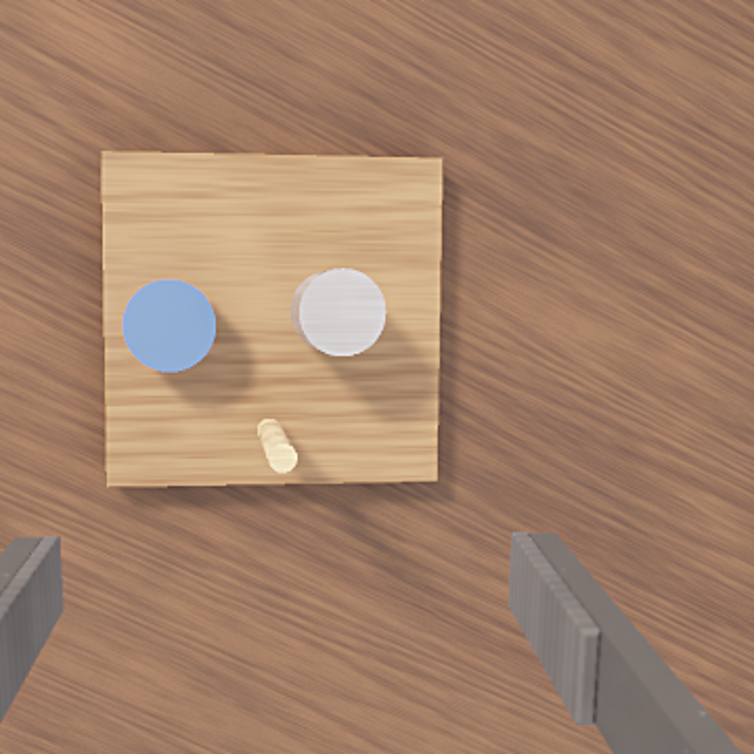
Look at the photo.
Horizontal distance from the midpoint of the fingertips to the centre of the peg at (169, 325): 37 millimetres
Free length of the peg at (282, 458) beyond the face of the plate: 56 millimetres
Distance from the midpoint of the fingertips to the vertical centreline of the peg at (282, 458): 15 millimetres
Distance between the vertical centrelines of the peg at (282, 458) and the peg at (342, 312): 49 millimetres
